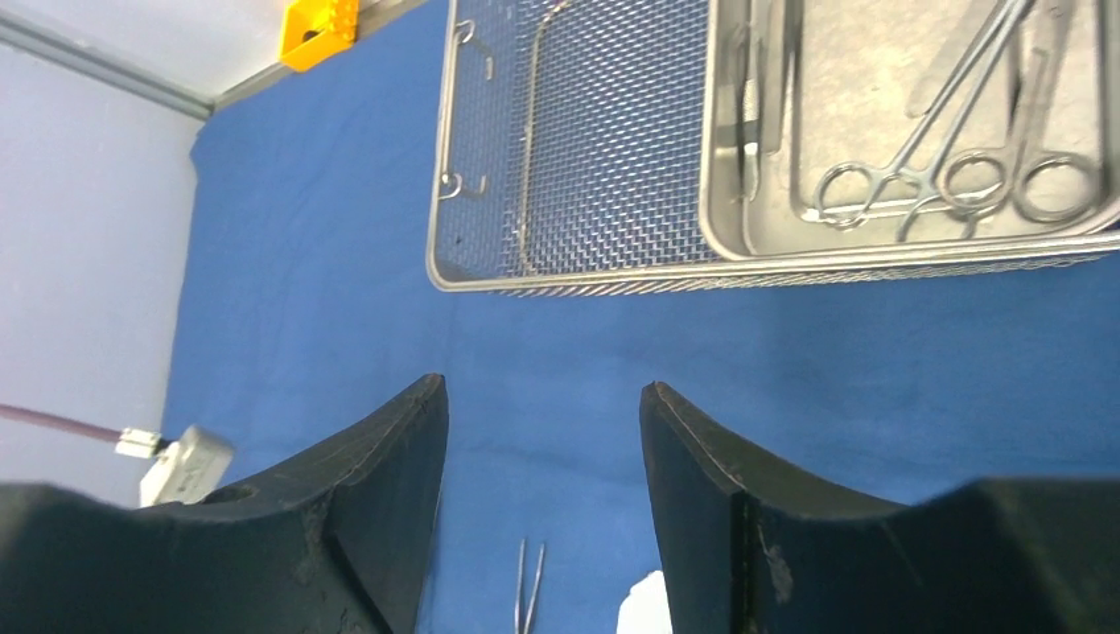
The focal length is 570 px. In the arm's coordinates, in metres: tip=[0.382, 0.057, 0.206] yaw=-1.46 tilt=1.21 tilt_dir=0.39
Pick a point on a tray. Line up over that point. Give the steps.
Tray: at (577, 181)
Spot straight below the gripper: (753, 428)
Error right in the picture ≈ -0.102 m
Error up in the picture ≈ 0.168 m
Picture right, in the arm's axes = (cos(yaw), sin(yaw)) = (cos(-1.46), sin(-1.46)) = (0.111, -0.994)
Picture up, in the arm's axes = (-sin(yaw), cos(yaw)) = (0.994, 0.111)
Move = error right × picture right + error up × picture up = -0.102 × (0.111, -0.994) + 0.168 × (0.994, 0.111) = (0.156, 0.120) m
Target = tip + move = (0.382, 0.057) + (0.156, 0.120) = (0.538, 0.177) m
Length of the move = √(0.156² + 0.120²) = 0.197 m
Lined up before the move (within 0.02 m)? 0.197 ≥ 0.02, so no
